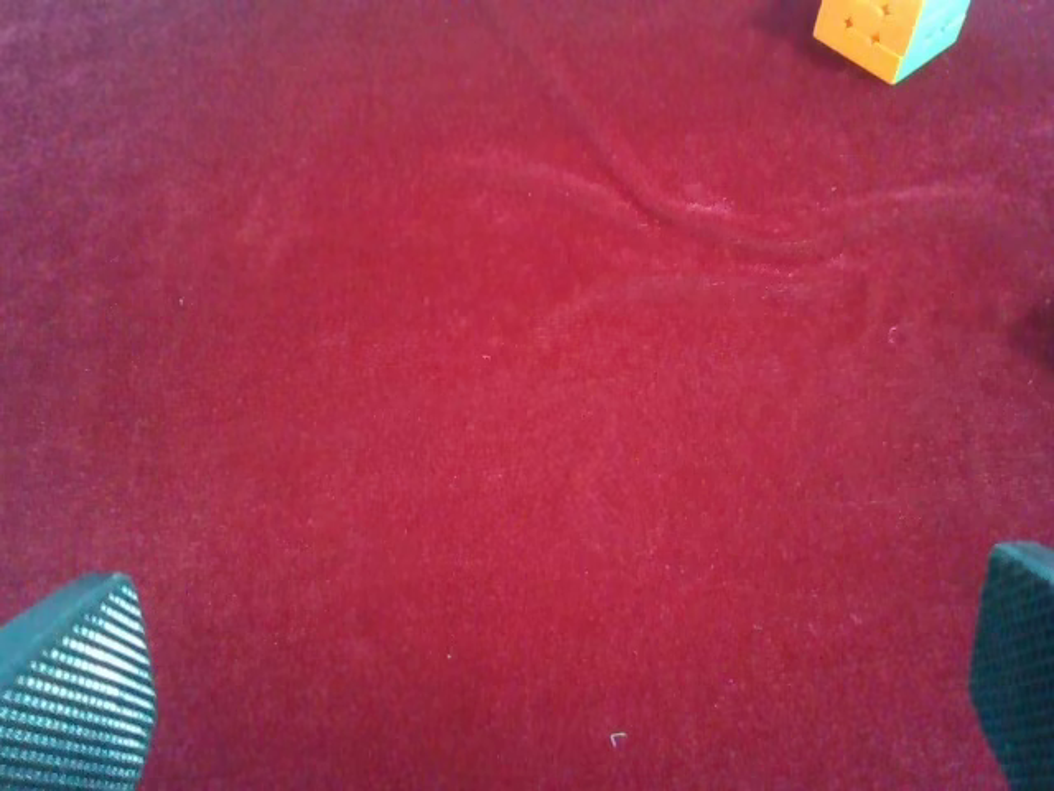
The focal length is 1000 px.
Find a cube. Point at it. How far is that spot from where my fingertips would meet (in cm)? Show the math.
Where the fingertips would meet: at (562, 631), depth: about 12.0 cm
Cube: at (890, 32), depth: about 54.2 cm
Ahead = object depth - fingertip depth = 54.2 - 12.0 = 42.2 cm
Right of the fingertips: about 18.8 cm
Down from the fingertips: about -22.3 cm
Total distance = sqrt(ahead^2 + right^2 + down^2) = sqrt(42.2^2 + 18.8^2 + (-22.3)^2) = 51.3 cm
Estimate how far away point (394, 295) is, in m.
0.464
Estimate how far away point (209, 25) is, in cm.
57.1
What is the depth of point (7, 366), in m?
0.438
